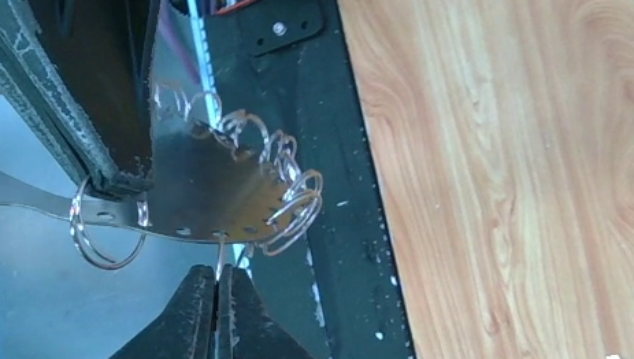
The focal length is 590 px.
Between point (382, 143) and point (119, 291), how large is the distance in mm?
280

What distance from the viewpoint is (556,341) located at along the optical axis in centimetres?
42.7

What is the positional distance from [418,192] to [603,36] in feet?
0.52

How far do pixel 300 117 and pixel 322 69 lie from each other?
1.66 inches

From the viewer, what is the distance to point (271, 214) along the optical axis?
0.512 ft

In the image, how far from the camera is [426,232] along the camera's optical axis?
45.9 cm

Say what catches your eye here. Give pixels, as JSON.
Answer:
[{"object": "keyring", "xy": [203, 192]}]

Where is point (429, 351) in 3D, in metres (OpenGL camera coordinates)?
(0.082, -0.128, -0.451)

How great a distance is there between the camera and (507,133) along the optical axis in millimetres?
446

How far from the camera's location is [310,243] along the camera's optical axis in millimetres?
481

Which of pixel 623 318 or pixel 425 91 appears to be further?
pixel 425 91

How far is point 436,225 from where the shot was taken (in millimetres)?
456

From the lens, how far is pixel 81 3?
0.12 metres

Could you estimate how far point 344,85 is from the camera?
48.4 centimetres

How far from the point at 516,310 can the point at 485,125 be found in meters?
0.13

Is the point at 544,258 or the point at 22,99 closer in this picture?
the point at 22,99

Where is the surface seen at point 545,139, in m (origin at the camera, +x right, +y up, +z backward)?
(0.155, 0.027, -0.439)

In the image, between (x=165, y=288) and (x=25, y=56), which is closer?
(x=25, y=56)
